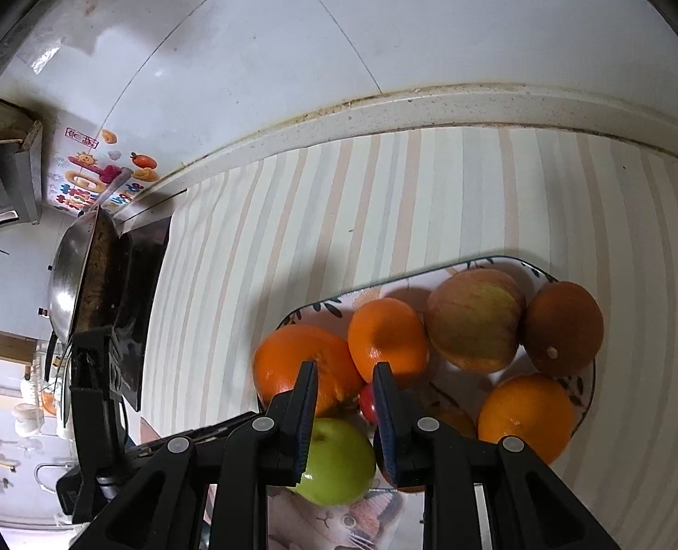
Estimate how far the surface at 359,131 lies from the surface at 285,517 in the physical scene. Approx. 43.9cm.
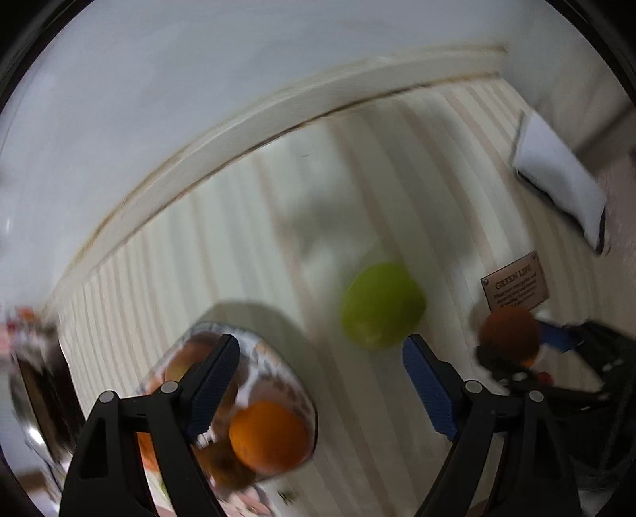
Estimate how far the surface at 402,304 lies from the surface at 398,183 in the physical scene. Approx. 11.1cm.
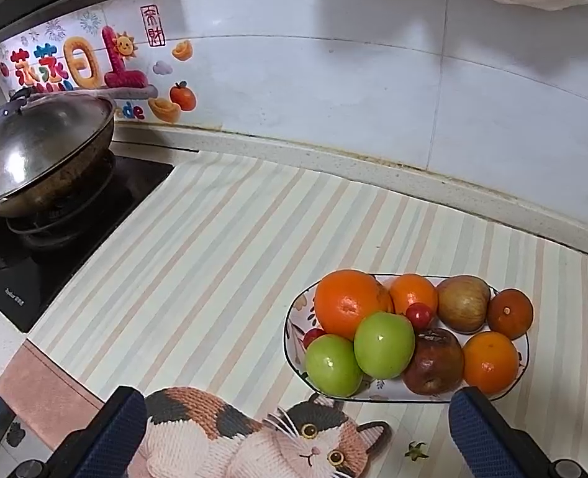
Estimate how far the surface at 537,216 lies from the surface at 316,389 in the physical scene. Approx. 41.1cm.
